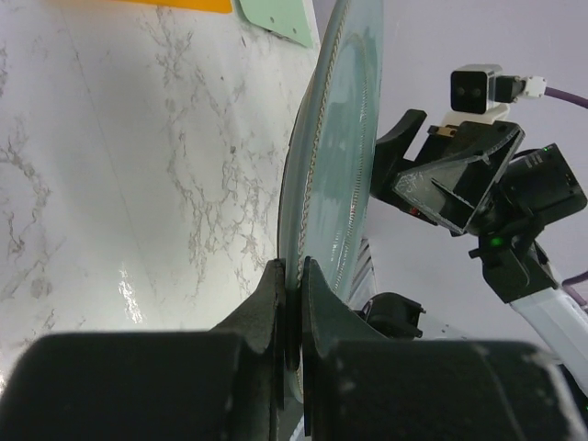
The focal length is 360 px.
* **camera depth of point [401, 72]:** 701mm
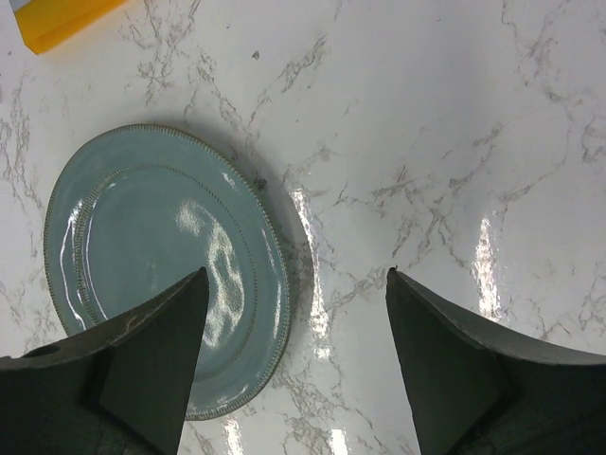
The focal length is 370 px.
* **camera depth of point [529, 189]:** 193mm
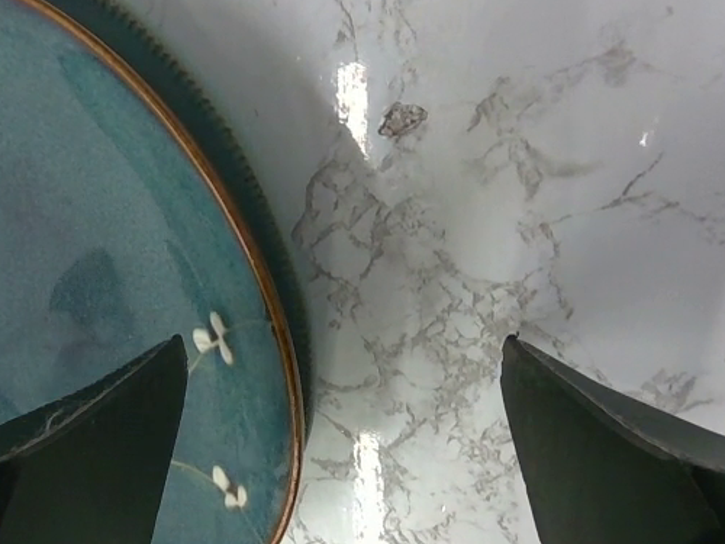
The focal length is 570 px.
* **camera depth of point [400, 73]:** 141mm
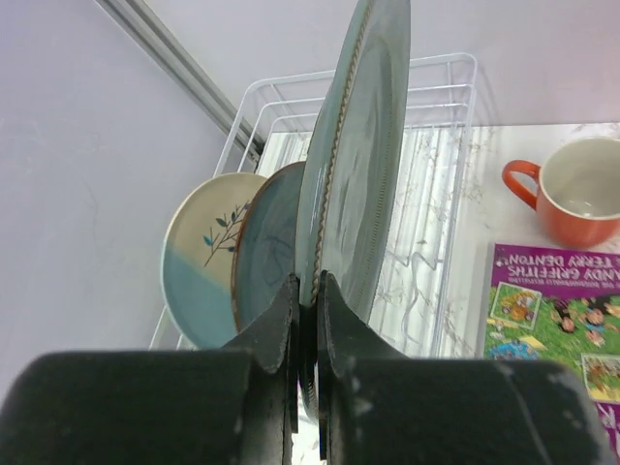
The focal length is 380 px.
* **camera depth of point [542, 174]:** 343mm
